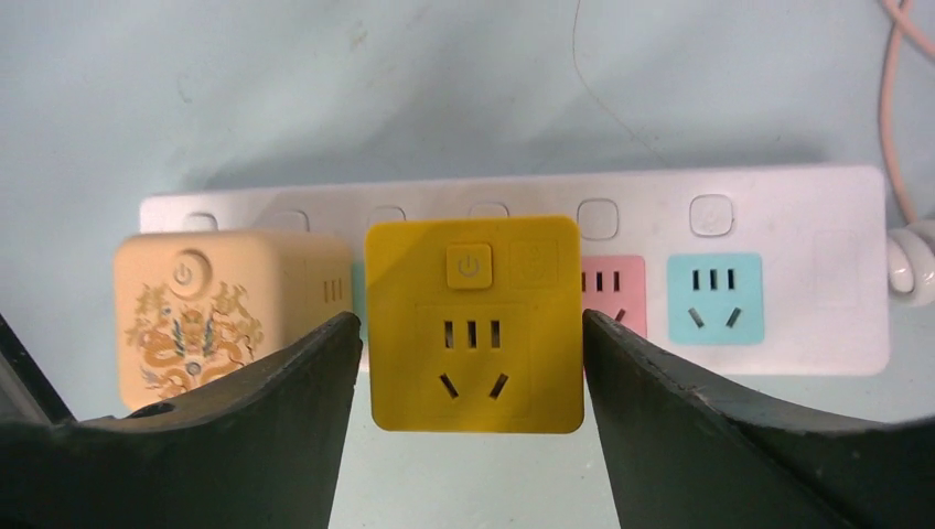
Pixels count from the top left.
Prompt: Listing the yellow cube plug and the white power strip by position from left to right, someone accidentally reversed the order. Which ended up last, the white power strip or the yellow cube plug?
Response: The yellow cube plug.

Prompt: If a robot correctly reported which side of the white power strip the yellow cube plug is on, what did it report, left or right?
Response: Left.

